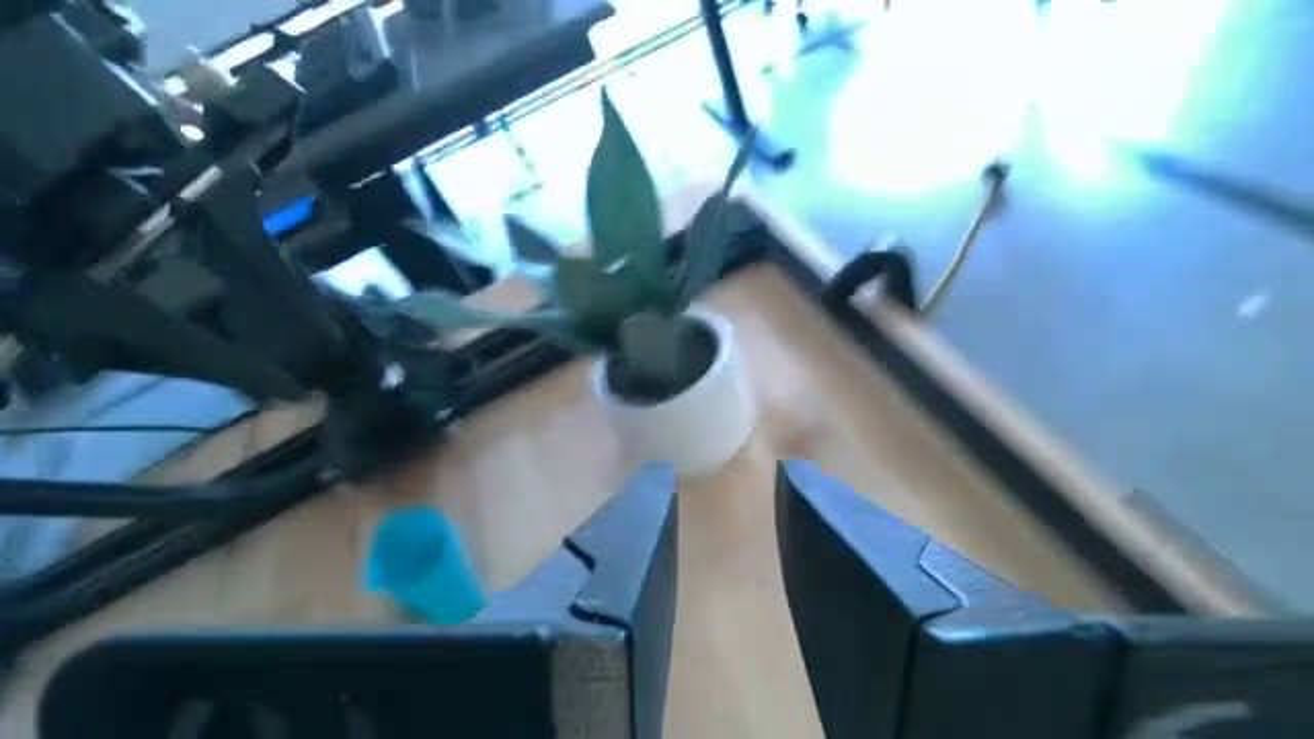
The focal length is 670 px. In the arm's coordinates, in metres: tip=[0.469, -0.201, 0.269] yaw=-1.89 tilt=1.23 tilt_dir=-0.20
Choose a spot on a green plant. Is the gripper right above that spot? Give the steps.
Green plant: at (676, 382)
Where the gripper would land: below the picture
Error right in the picture ≈ -0.069 m
Error up in the picture ≈ 0.246 m
Picture right, in the arm's axes = (cos(yaw), sin(yaw)) = (cos(-1.89), sin(-1.89)) = (-0.314, -0.949)
Picture up, in the arm's axes = (-sin(yaw), cos(yaw)) = (0.949, -0.314)
Move = error right × picture right + error up × picture up = -0.069 × (-0.314, -0.949) + 0.246 × (0.949, -0.314) = (0.255, -0.012) m
Target = tip + move = (0.469, -0.201) + (0.255, -0.012) = (0.724, -0.213) m
Length of the move = √(0.255² + (-0.012)²) = 0.255 m
Lined up (within 0.02 m)? 0.255 ≥ 0.02, so no
